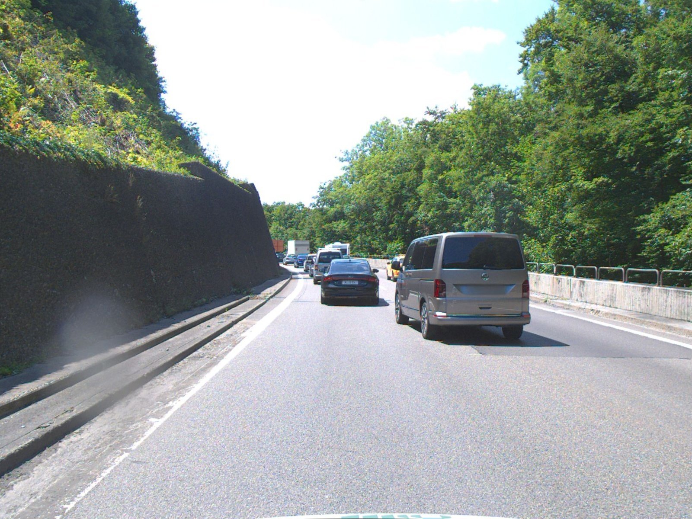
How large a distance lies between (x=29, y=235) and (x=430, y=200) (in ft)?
182

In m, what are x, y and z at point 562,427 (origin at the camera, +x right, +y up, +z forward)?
(1.94, -1.44, 6.25)

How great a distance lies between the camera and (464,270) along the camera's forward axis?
1197 centimetres

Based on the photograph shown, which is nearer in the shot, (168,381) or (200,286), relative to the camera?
(168,381)

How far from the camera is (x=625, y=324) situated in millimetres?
16137

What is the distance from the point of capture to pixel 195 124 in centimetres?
4653

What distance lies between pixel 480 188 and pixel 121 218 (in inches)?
1426

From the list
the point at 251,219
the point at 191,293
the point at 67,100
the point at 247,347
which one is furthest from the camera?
the point at 251,219

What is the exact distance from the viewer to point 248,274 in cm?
2916

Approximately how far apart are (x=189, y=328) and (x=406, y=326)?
471 centimetres

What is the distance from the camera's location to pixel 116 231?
41.4 ft

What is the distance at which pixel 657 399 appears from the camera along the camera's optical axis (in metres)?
7.61

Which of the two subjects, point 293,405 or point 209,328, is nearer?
point 293,405

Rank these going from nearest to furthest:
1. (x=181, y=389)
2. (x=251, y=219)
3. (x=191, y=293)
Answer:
(x=181, y=389) → (x=191, y=293) → (x=251, y=219)

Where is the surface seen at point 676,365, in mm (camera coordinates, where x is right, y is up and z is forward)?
(4798, -1473, 10069)

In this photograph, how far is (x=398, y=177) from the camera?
7782 cm

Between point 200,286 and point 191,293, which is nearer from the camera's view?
point 191,293

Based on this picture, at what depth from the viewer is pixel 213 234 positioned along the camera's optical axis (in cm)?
2327

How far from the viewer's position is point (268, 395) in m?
7.66

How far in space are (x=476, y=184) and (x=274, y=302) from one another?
3278 cm

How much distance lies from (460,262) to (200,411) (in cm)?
636

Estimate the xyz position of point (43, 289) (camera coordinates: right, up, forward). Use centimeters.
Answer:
(-385, -37, 897)

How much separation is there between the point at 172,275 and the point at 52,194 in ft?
19.7
